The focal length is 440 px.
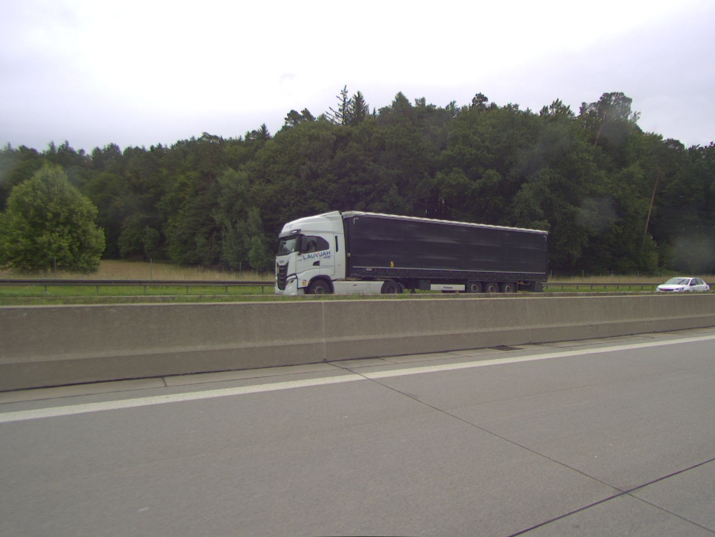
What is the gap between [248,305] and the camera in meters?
6.94

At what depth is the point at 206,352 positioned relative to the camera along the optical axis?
658 cm

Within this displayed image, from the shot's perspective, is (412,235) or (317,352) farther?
(412,235)

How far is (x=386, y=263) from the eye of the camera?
21.3 metres

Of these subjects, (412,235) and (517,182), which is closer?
(412,235)

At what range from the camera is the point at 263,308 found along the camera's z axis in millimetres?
7055

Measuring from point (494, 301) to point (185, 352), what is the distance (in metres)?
6.25

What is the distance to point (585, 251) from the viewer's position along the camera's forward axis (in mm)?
76119

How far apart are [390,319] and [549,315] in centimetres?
444

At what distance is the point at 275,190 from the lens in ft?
260

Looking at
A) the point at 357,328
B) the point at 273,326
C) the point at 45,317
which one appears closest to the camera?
the point at 45,317

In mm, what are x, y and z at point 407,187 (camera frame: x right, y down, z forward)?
(8191, -12541, 71211)

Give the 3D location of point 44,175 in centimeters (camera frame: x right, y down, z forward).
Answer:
(-2036, -580, 2923)

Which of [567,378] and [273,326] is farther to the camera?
[273,326]

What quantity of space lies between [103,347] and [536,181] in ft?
213

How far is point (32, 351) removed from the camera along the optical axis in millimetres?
5606

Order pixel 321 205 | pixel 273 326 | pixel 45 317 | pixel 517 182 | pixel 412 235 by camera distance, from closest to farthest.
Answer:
pixel 45 317 < pixel 273 326 < pixel 412 235 < pixel 517 182 < pixel 321 205

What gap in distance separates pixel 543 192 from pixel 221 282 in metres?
56.5

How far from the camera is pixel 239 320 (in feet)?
22.4

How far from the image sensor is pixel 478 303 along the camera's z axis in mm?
9235

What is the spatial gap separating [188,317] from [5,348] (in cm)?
211

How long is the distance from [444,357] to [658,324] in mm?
8758

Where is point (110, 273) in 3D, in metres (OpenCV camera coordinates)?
(-13.72, 0.29, 24.85)
